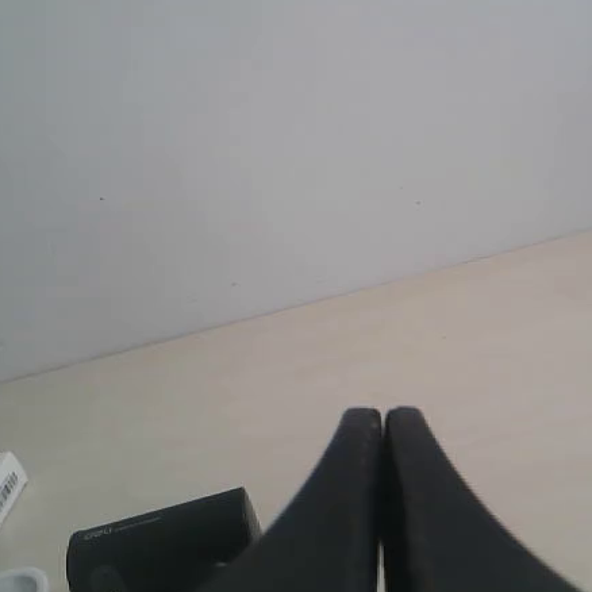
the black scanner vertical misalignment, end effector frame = down: 190 millimetres
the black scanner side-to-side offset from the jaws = left: 125 millimetres
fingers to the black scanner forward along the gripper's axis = 172 millimetres
